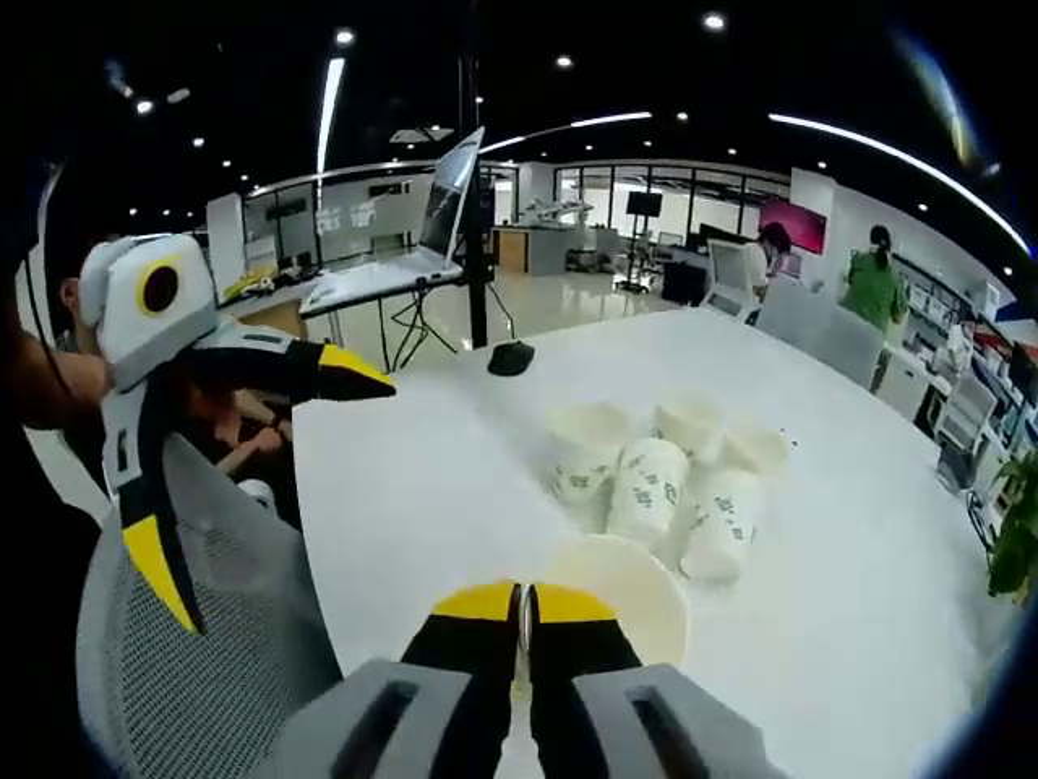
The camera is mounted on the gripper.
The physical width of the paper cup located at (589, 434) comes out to 58 mm.
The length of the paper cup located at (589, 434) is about 88 mm.
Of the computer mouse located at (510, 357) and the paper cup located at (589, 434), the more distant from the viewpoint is the computer mouse.
